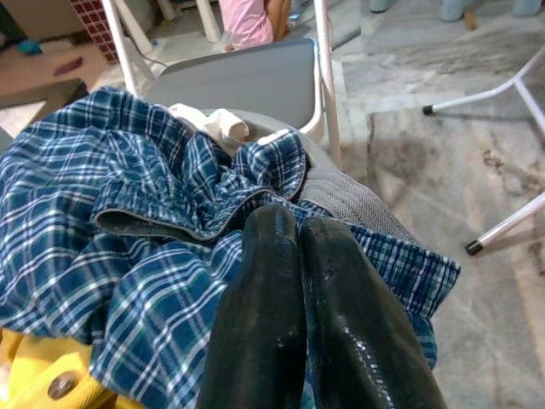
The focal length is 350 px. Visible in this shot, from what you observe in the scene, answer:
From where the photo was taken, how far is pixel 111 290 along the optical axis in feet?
0.47

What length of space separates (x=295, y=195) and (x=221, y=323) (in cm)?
14.6

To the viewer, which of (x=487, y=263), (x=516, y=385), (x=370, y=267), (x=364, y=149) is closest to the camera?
(x=370, y=267)

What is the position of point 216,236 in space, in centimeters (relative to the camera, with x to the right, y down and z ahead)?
(-2.7, 1.5, 16.0)

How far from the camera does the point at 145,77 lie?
2.633 ft

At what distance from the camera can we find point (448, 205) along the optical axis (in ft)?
2.87

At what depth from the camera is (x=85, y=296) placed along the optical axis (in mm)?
138

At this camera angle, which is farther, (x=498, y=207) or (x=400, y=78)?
(x=400, y=78)

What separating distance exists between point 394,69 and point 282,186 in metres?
1.23

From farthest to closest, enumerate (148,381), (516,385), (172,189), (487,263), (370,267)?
(487,263) → (516,385) → (172,189) → (148,381) → (370,267)

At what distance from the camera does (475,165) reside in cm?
93.2

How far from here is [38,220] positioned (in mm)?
159

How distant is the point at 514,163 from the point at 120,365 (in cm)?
106.1

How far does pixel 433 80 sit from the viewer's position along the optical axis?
1182 mm

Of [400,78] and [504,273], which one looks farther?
[400,78]

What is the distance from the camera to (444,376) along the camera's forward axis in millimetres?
653

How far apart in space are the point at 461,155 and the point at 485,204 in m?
0.17

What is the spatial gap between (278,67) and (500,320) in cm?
67.0

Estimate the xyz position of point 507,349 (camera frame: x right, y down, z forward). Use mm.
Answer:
(446, 279, 659)

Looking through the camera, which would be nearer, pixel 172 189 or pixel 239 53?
pixel 172 189

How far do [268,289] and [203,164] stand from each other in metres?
0.17

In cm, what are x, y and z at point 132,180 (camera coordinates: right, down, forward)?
(-7.8, -1.3, 19.1)

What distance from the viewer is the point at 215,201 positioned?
7.66 inches
